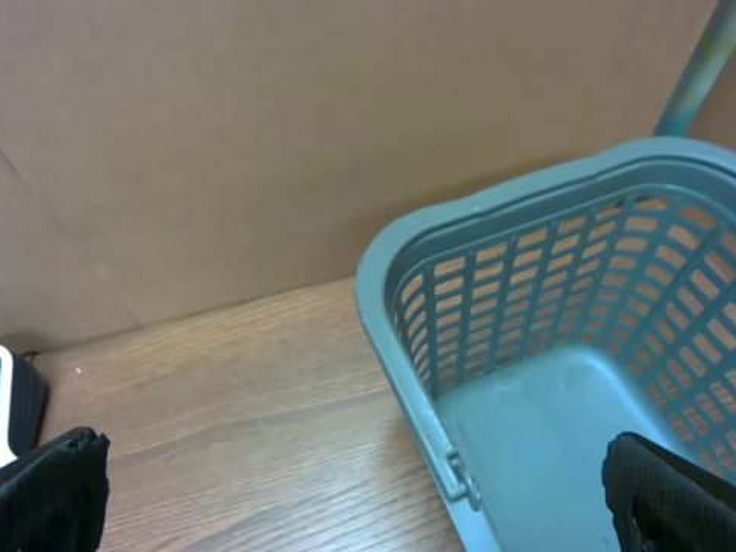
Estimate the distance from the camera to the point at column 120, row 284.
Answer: about 56.6 cm
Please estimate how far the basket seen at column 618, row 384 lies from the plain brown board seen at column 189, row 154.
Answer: about 48.6 cm
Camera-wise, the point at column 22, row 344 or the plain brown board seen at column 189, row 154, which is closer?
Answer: the plain brown board seen at column 189, row 154
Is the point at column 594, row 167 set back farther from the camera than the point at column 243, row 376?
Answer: no
